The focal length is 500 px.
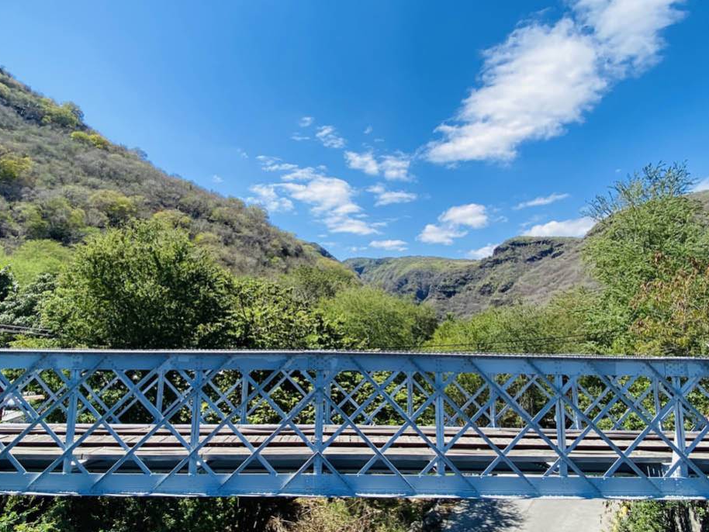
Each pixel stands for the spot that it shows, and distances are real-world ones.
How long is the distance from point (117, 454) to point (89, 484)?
1.79 feet

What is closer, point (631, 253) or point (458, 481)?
point (458, 481)

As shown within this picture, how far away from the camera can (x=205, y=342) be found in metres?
14.4

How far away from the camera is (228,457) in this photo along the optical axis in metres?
6.72

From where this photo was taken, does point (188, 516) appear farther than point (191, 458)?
Yes

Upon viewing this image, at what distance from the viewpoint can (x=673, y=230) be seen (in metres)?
19.5

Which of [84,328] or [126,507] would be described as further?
[84,328]

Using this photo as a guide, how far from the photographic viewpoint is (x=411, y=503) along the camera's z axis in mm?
22085

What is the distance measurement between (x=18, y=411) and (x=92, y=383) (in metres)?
4.70

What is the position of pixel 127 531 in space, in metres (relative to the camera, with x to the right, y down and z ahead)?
(-4.25, 5.01, 9.29)

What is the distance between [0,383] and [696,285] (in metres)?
15.3

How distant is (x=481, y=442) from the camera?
7.65 meters

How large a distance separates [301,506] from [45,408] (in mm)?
13698

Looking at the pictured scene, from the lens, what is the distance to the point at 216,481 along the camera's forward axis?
235 inches

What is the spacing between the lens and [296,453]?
6654 millimetres

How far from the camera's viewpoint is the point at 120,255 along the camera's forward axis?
15.1 m

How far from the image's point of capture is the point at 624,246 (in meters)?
20.3

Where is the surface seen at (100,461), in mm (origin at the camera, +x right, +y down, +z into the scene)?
(-3621, 2801, 7082)

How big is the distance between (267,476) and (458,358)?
271 centimetres

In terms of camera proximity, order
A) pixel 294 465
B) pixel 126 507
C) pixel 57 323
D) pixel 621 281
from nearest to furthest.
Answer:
pixel 294 465 → pixel 126 507 → pixel 57 323 → pixel 621 281

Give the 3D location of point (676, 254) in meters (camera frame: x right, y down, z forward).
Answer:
(11.70, -0.37, 17.98)

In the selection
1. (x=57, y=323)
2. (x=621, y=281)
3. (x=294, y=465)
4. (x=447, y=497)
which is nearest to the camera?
(x=447, y=497)

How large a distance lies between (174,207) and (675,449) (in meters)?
77.3
